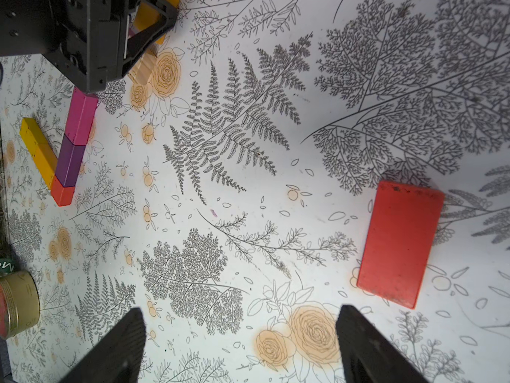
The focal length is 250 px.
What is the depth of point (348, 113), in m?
0.156
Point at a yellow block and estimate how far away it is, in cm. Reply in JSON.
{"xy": [38, 152], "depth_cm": 35.9}
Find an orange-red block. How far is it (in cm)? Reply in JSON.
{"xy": [63, 193], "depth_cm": 33.2}
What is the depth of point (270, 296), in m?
0.194
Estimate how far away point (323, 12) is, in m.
0.160
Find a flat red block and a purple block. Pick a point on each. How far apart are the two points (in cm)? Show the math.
Flat red block: at (401, 242), depth ≈ 13.3 cm
Purple block: at (70, 164), depth ≈ 31.7 cm
Offset in the image plane ≈ 30.3 cm
Depth offset = 31.7 - 13.3 = 18.4 cm
Total distance = √(offset in the image plane² + depth offset²) = √(30.3² + 18.4²) = 35.4 cm
